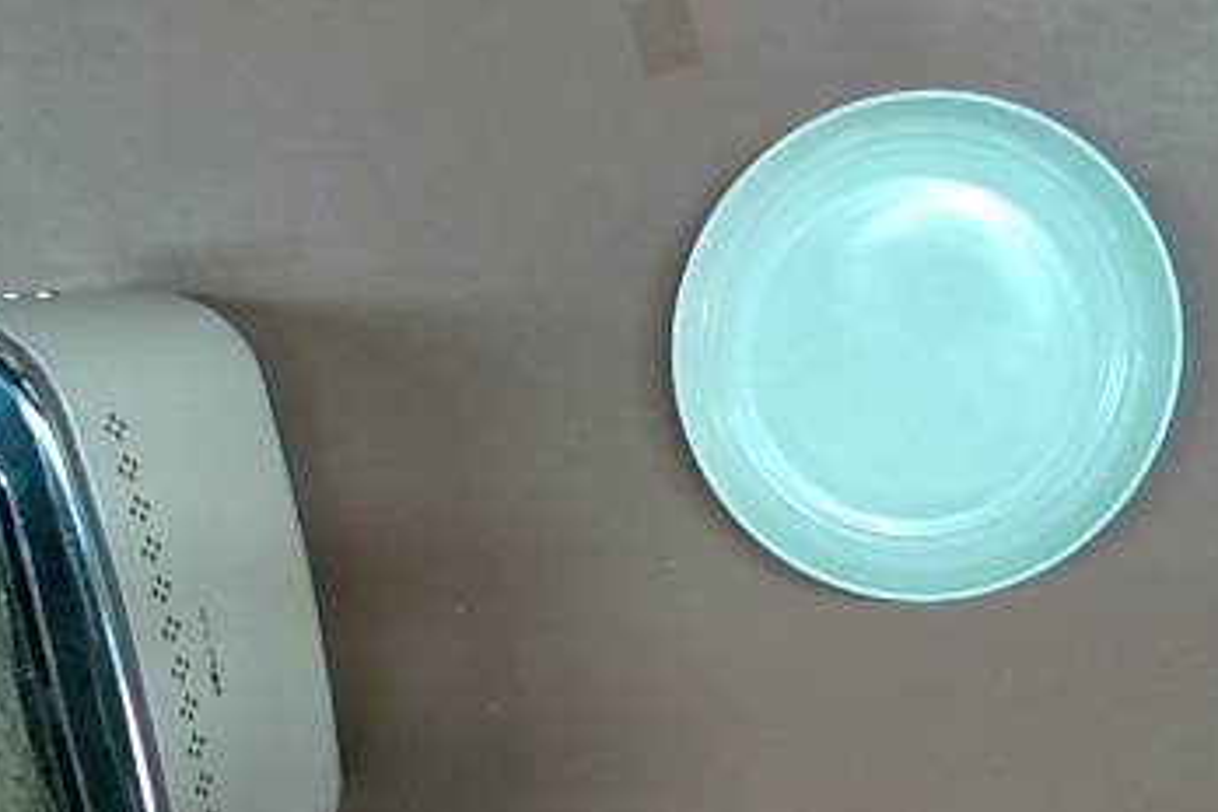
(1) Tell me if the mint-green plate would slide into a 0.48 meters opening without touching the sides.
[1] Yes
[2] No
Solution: [1] Yes
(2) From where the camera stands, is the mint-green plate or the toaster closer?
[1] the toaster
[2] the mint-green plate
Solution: [1] the toaster
